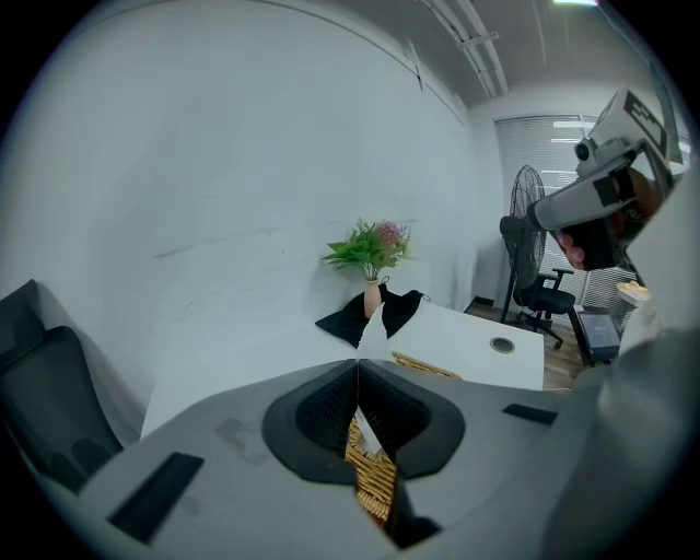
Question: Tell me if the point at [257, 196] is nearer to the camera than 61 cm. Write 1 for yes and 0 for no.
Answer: 1

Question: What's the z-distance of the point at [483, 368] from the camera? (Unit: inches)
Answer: That's 10.9 in.

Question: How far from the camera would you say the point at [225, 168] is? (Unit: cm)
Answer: 30.3 cm from the camera.

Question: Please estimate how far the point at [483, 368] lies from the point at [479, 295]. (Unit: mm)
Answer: Approximately 2262 mm.

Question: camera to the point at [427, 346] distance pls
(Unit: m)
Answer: 0.381 m or so.

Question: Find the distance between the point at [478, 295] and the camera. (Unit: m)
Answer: Roughly 1.979 m from the viewpoint.

